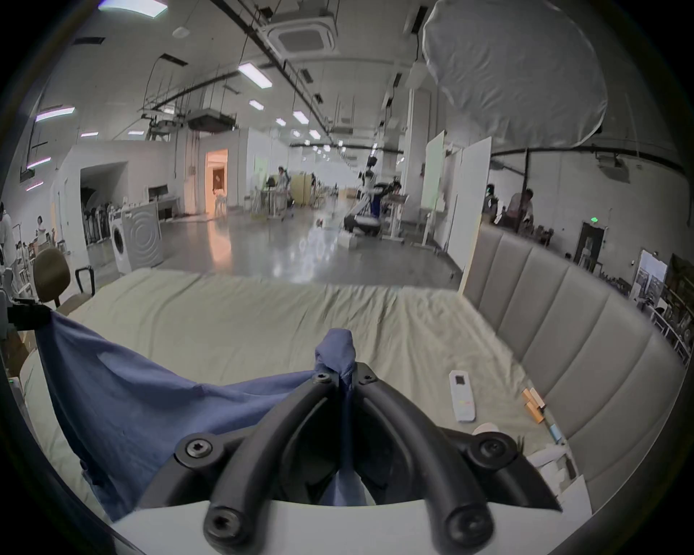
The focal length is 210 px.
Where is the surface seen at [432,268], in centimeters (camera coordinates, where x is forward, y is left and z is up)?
(263.8, -115.2, 13.1)

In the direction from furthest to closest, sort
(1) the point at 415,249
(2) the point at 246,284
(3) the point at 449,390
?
(1) the point at 415,249 → (2) the point at 246,284 → (3) the point at 449,390

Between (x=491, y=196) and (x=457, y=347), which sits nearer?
(x=457, y=347)

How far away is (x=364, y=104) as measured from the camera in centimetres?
553.4

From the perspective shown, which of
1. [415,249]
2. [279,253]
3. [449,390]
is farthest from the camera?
[415,249]

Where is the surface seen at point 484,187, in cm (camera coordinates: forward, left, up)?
(187.9, -159.1, 104.8)

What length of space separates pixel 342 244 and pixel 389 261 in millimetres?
841

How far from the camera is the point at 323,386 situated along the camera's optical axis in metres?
0.085

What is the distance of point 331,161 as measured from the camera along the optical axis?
6.330 metres

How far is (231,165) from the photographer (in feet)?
18.489

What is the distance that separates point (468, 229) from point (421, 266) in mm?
823

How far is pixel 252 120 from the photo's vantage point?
5432 millimetres

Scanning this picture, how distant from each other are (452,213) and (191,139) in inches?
329.67

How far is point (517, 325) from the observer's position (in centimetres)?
50.6

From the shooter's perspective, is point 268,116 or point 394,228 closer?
point 394,228

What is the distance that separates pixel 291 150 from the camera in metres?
6.274

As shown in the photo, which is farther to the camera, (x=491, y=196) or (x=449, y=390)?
(x=491, y=196)

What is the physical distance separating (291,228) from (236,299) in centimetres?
369.8

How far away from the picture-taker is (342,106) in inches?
220.78

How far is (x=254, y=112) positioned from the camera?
16.877 feet

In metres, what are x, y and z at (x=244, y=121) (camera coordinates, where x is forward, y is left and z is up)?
(5.409, 3.730, 5.659)

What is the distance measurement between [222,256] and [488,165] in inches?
142.25

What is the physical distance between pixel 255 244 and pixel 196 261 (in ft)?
3.358
